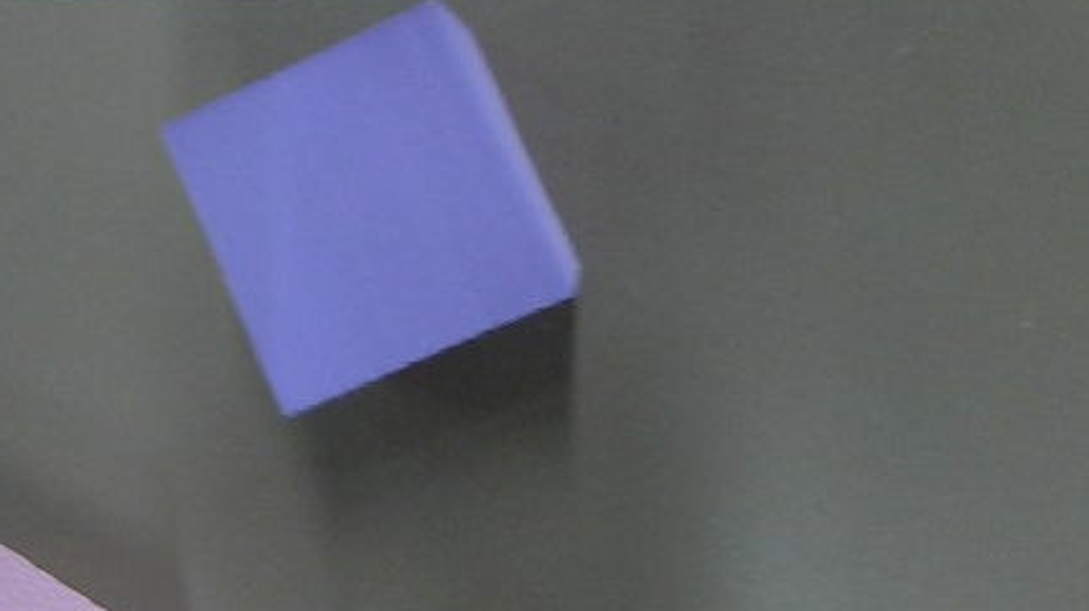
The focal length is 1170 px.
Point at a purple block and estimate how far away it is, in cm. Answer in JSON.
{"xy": [375, 215], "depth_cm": 22.3}
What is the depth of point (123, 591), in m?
0.30
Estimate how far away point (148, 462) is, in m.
0.29
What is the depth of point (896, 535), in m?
0.27
